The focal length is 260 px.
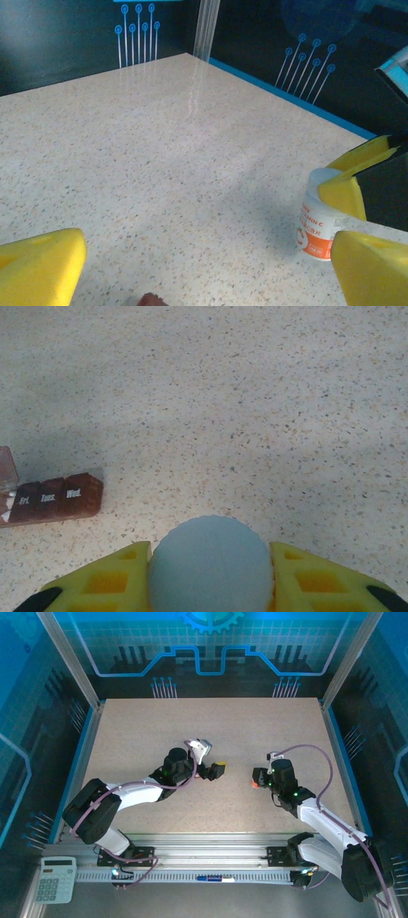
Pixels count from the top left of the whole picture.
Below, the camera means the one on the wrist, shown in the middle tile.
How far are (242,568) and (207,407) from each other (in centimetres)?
20.3

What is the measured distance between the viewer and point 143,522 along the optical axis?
228mm

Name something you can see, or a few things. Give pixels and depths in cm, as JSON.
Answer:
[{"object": "pill box", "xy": [49, 497], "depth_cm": 24.2}, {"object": "table", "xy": [276, 398], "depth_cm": 23.9}, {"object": "end lid", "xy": [2, 465], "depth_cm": 26.4}]

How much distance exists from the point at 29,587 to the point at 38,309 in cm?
46.4

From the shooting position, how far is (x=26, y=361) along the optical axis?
1.326 ft

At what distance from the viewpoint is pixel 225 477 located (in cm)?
22.1

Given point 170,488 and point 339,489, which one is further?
point 170,488

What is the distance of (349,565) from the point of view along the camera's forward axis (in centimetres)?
16.8

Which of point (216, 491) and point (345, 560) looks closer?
point (345, 560)

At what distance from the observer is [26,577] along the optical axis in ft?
0.793

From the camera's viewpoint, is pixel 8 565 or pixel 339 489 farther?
pixel 8 565

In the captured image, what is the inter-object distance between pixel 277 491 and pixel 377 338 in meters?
0.169

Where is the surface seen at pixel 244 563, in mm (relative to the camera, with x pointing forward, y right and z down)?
(74, 12, 30)

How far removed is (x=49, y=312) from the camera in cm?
44.8

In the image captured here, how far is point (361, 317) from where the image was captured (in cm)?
24.7

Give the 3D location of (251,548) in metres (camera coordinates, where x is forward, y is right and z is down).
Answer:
(0.082, 0.015, 0.028)

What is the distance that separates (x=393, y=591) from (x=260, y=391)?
0.690 feet

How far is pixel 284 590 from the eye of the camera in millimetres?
62
